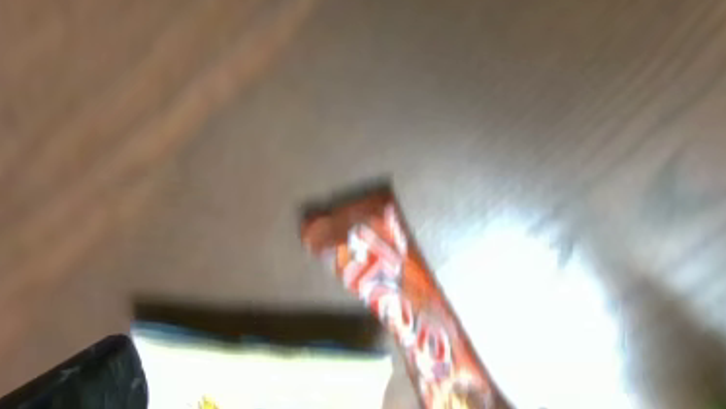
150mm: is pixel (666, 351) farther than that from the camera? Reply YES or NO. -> YES
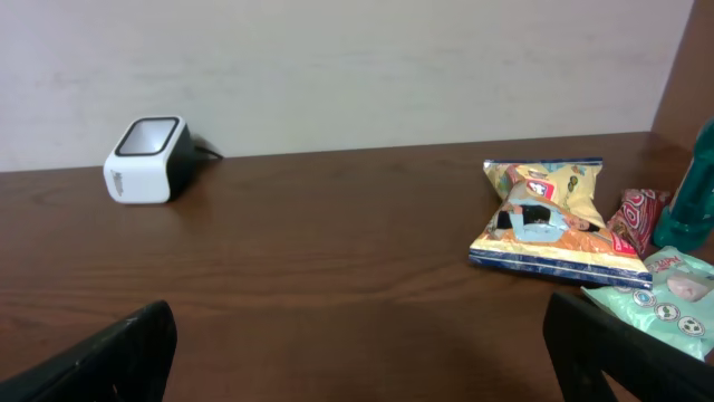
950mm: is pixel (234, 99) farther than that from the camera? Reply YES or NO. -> NO
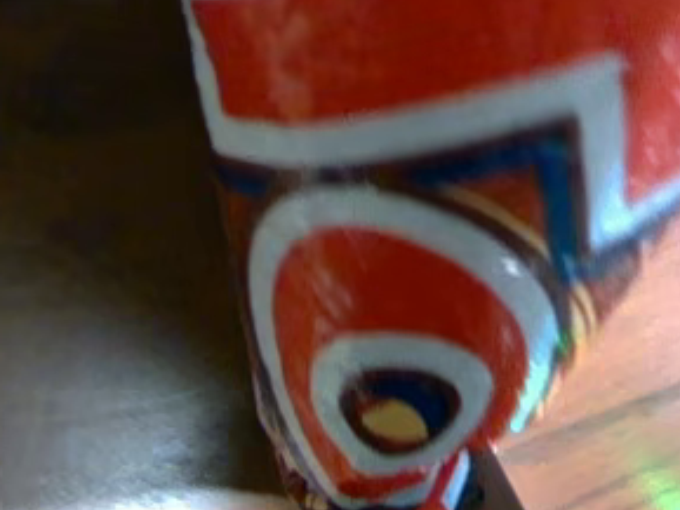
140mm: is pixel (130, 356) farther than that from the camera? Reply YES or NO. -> NO
